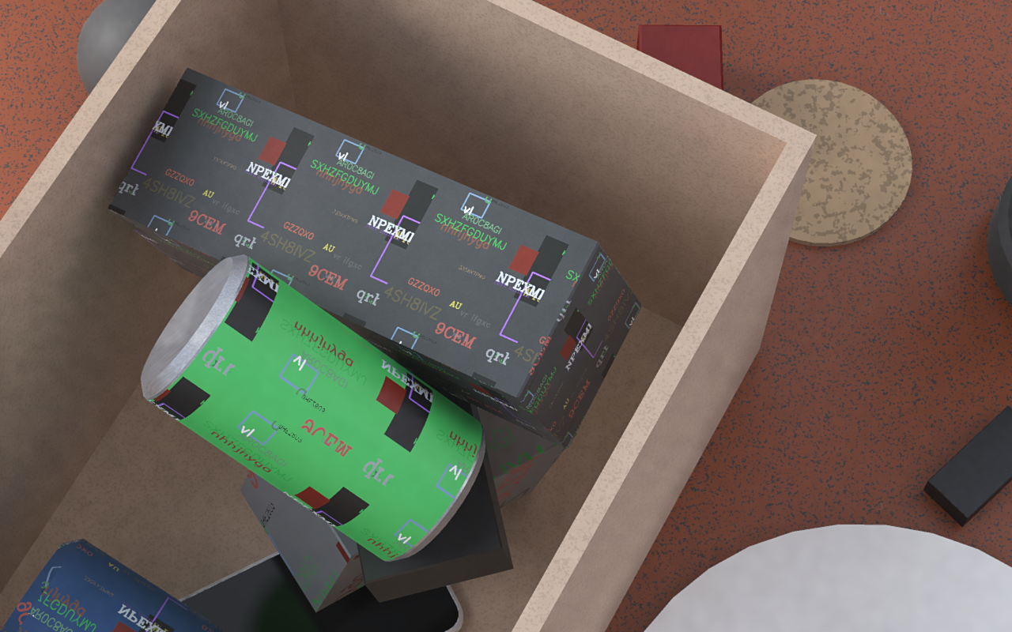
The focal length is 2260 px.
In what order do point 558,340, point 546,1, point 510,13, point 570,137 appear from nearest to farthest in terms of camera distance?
1. point 558,340
2. point 510,13
3. point 570,137
4. point 546,1

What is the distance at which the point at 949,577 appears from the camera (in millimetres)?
1032

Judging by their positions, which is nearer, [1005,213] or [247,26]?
[247,26]

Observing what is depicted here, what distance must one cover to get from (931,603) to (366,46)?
359 millimetres

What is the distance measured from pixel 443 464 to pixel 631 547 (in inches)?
5.60

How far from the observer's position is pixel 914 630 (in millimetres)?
1029

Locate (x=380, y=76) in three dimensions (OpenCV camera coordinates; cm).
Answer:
(-5.7, -10.9, 102.5)

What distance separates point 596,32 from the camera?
2.975 feet

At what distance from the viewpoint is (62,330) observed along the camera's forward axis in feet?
3.151

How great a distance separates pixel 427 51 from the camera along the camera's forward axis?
979 millimetres

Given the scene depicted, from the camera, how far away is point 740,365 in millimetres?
1040

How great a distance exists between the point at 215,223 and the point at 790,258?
0.329 meters

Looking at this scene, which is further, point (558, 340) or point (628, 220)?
point (628, 220)

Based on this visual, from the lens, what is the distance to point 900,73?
115.0cm

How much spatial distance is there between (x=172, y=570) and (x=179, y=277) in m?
0.137

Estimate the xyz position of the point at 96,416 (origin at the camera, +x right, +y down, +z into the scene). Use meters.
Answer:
(-0.189, 0.047, 1.048)

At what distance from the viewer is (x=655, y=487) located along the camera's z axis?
0.946m
